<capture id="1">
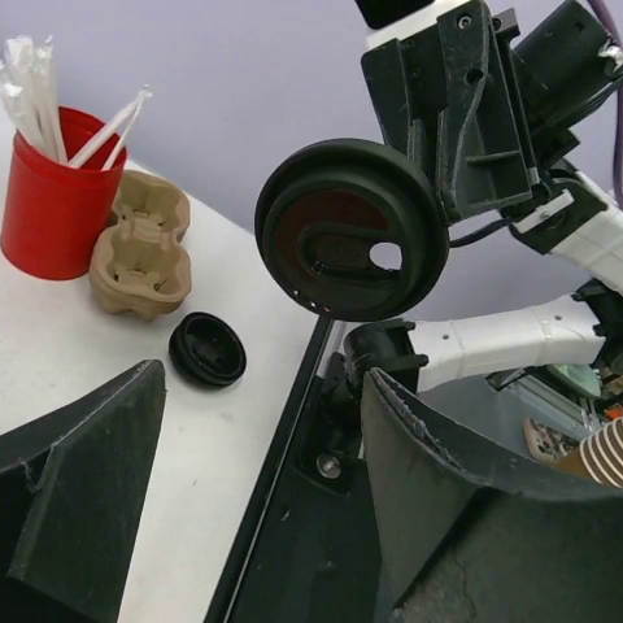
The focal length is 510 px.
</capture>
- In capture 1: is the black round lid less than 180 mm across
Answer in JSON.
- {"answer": true}
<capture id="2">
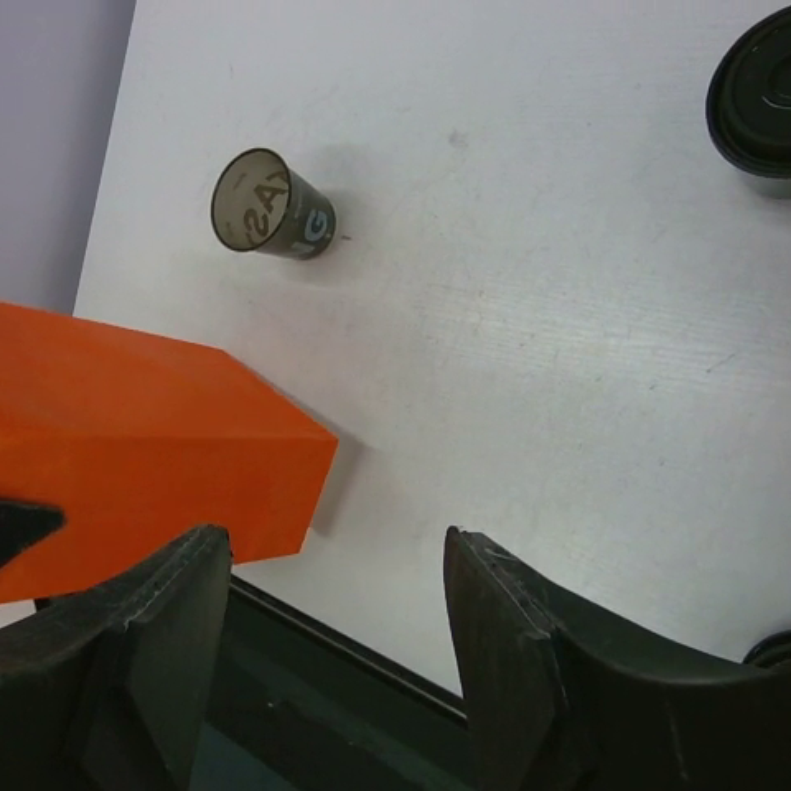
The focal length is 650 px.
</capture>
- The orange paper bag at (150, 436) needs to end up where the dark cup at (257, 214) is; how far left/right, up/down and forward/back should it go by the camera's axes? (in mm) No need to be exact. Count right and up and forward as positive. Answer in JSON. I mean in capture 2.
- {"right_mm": 49, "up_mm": 190, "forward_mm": 172}
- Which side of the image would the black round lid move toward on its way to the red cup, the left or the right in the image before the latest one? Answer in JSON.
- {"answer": "left"}
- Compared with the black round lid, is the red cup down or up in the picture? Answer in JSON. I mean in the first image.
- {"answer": "up"}
